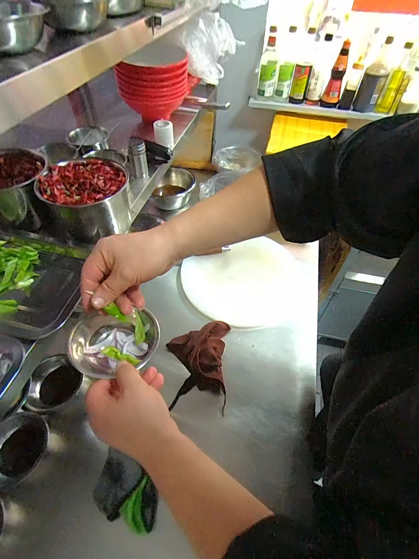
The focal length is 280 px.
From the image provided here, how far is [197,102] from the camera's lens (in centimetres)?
94.8

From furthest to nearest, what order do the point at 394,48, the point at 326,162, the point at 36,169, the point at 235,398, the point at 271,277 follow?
the point at 394,48 > the point at 271,277 > the point at 235,398 > the point at 36,169 > the point at 326,162

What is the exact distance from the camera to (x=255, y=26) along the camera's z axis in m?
0.938

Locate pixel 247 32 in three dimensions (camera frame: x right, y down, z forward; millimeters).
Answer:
(127, -826, 938)

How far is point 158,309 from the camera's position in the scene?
835mm

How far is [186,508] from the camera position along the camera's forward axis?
28.1 centimetres

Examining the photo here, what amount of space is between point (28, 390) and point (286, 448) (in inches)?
22.17

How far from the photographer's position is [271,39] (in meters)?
1.031

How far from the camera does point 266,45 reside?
103.9 cm

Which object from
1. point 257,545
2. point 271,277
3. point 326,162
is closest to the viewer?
point 257,545

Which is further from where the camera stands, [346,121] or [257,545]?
[346,121]

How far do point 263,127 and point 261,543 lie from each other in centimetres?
152.6

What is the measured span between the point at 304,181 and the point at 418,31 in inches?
46.31

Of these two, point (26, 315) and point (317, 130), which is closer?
point (26, 315)

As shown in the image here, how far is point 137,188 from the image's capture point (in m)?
0.705

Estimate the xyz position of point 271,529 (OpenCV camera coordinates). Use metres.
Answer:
(0.061, 0.247, 0.277)

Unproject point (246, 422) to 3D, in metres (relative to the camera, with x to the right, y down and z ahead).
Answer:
(0.082, 0.318, 0.623)

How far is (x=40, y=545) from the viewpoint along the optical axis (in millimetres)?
545

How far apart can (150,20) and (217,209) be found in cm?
44.8

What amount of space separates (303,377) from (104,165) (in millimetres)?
651

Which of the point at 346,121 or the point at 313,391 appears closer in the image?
the point at 313,391

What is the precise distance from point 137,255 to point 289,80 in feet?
3.729

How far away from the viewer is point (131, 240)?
1.157 ft
